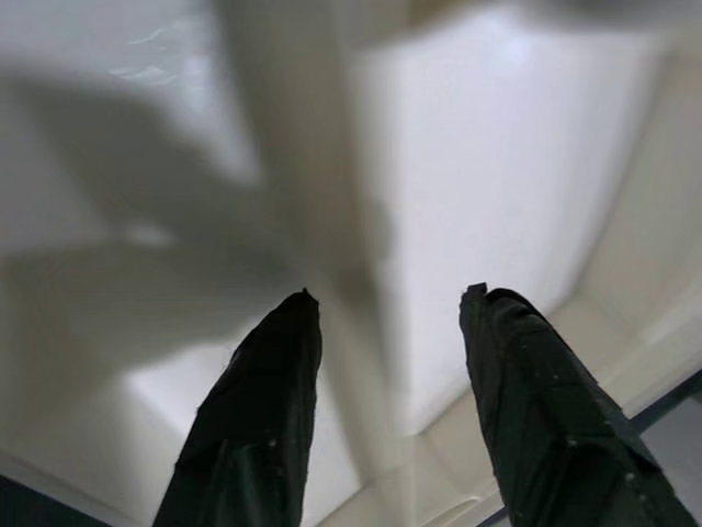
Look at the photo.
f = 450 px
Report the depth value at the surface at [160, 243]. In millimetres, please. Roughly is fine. 85
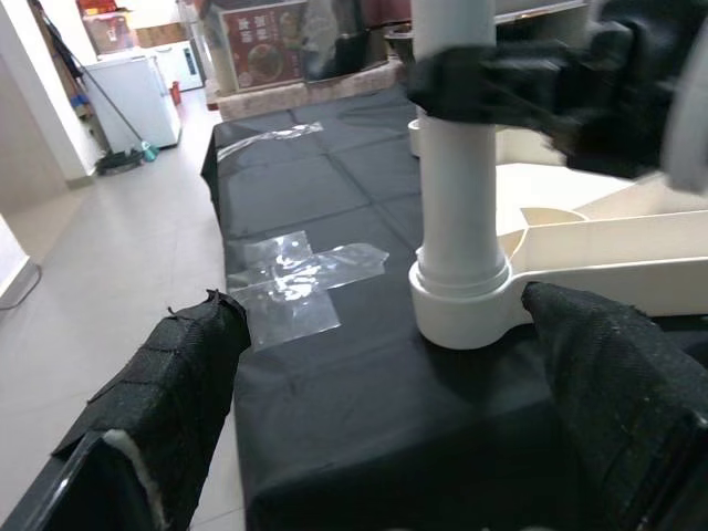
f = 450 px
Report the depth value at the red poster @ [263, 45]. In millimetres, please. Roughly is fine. 1178
